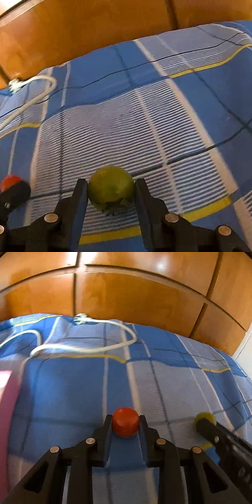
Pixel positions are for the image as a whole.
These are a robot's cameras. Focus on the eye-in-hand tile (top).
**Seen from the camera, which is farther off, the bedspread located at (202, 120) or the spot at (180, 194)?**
the bedspread located at (202, 120)

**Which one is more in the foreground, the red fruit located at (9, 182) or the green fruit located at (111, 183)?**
the green fruit

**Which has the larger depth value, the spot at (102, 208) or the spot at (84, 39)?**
the spot at (84, 39)

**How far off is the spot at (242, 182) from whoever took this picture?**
around 10.2 cm

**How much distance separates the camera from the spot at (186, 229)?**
around 6.7 cm

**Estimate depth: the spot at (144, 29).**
around 33.1 cm

